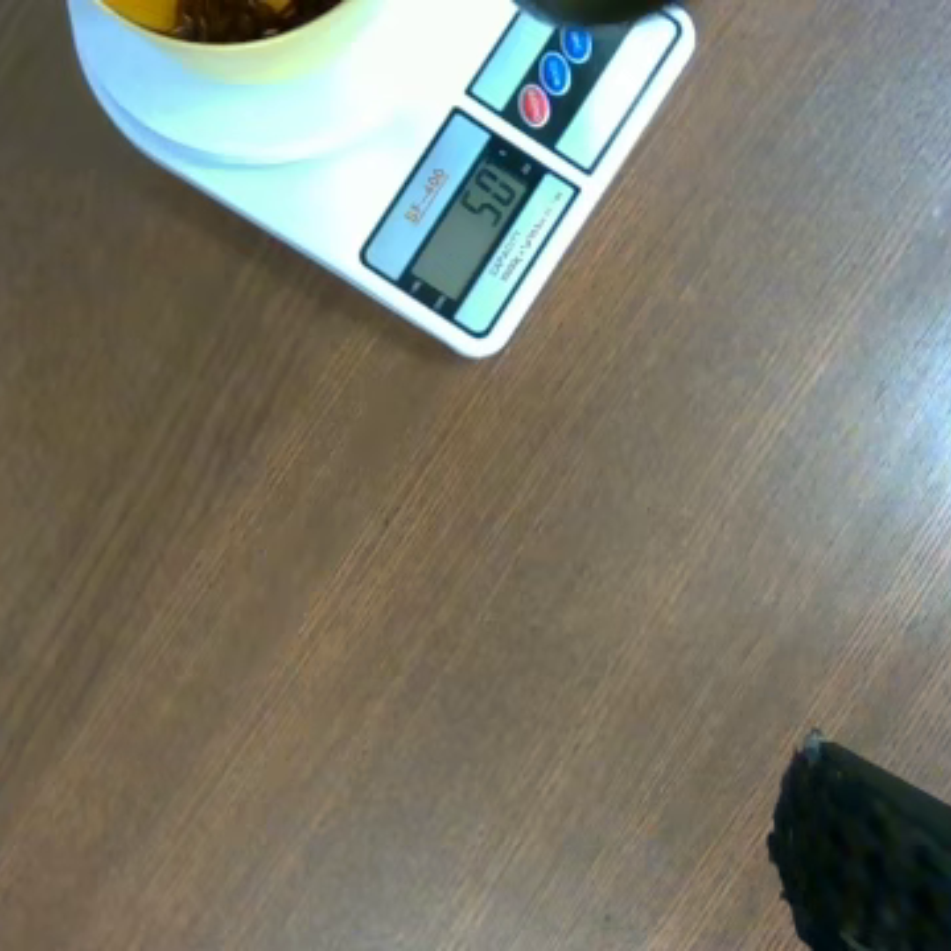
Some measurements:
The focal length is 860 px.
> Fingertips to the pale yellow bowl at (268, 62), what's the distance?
254 millimetres
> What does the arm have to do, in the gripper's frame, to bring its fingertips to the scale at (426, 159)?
12 millimetres right, 38 millimetres up, 262 millimetres forward
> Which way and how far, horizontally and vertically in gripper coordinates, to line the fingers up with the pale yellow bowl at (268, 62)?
41 millimetres left, 71 millimetres up
